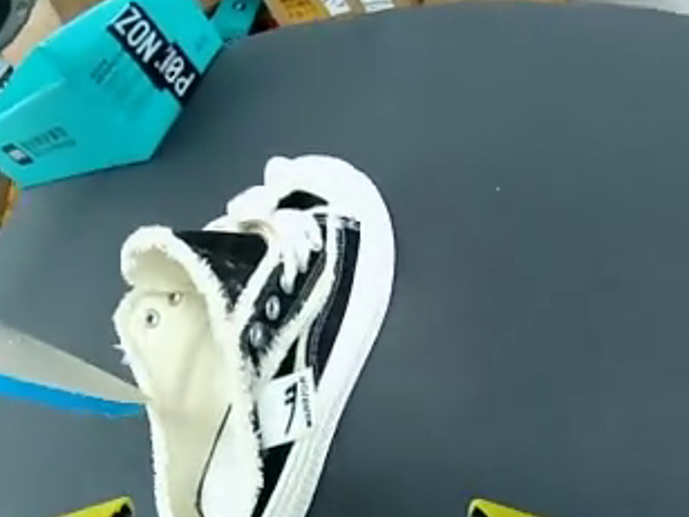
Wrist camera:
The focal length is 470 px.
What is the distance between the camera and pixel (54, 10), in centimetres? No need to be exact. Approximately 128 cm.
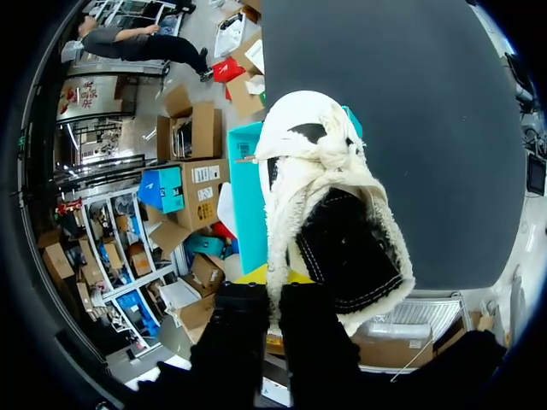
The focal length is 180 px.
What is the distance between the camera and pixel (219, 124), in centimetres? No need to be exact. Approximately 146 cm.
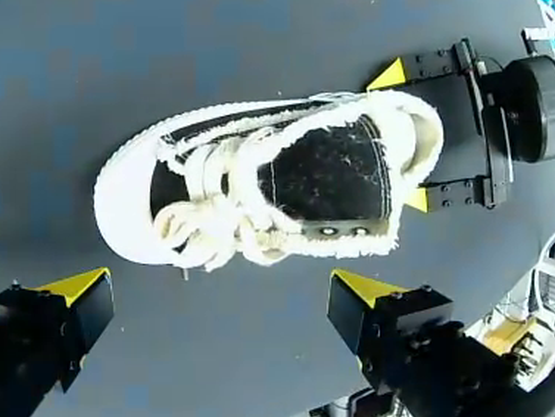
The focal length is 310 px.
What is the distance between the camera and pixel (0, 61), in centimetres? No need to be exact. Approximately 16 cm.
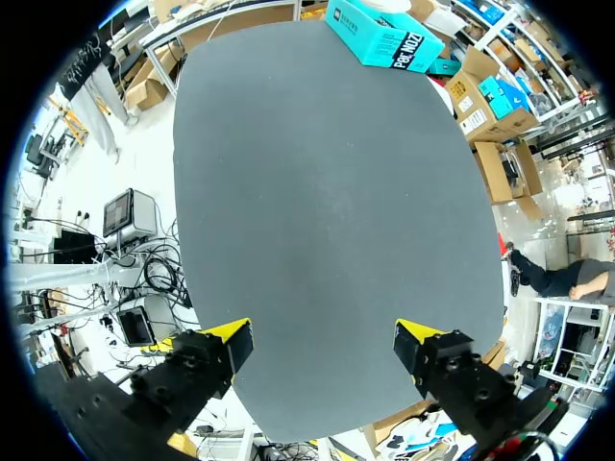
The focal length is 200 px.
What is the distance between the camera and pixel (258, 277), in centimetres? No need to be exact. Approximately 30 cm.
